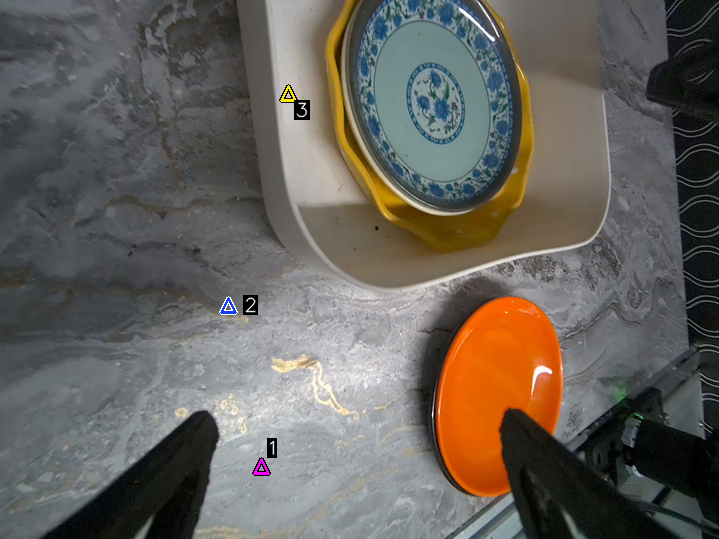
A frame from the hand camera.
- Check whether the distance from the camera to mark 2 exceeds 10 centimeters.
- Yes.
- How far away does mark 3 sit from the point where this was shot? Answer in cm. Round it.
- That's 18 centimeters.
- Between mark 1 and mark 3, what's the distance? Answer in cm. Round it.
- Just about 21 centimeters.
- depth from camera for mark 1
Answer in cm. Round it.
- About 18 centimeters from the camera.
